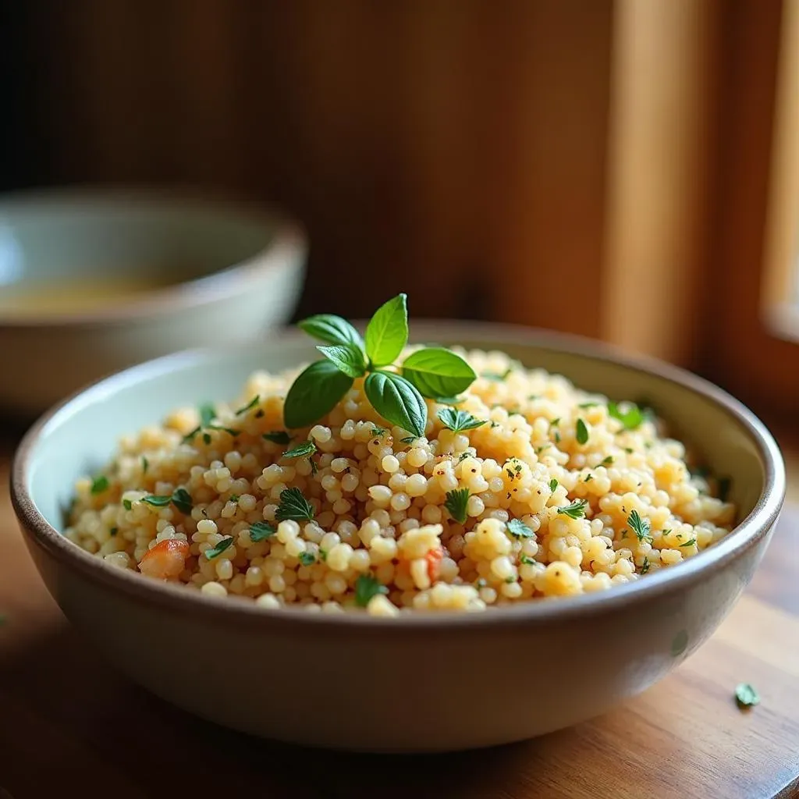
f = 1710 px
[request] What is the direct line distance between the ceramic bowl located at (420,647) and the spot at pixel (495,491)?
[reply] 6.1 cm
[request] Need to know if the basil sprig located at (375,371) is further from the camera than the ceramic bowl located at (420,647). Return a boolean.
[reply] true
[request] Can you tell how far the bowl of bulgur located at (398,534) is from the camera?
[reply] 39.8 cm
[request] How far does the spot at pixel (599,423) lie from the point of view of this shot?
[reply] 45.2 cm
[request] distance camera the spot at pixel (334,633)
[reply] 35.6 cm
[request] For this image, determine the depth of the spot at pixel (495,491).
[reply] 40.4 cm
[request] If I'm looking through this camera, how far away is the spot at pixel (8,643)?
[reply] 45.4 cm
